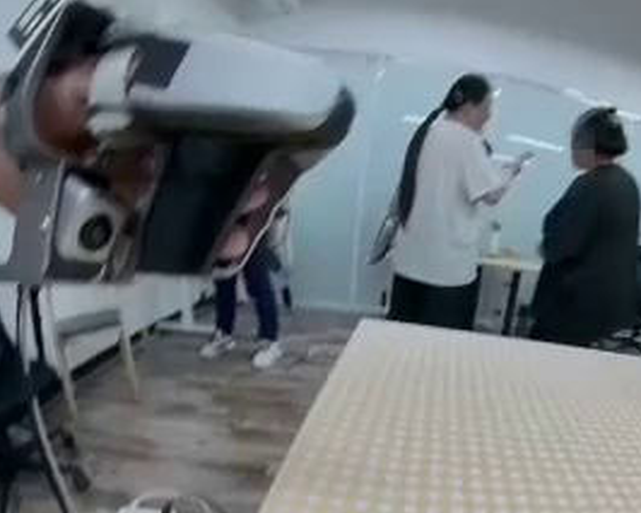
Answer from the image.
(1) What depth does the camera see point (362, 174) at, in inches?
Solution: Around 134.2 inches.
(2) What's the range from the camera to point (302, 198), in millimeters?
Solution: Around 3562 millimeters.
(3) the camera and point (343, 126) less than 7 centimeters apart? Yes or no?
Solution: No.
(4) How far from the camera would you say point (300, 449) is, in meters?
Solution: Around 0.350 meters.
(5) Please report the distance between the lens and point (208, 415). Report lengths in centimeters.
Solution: Around 176.1 centimeters.
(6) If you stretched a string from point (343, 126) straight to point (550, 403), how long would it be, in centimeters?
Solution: Around 47.7 centimeters.
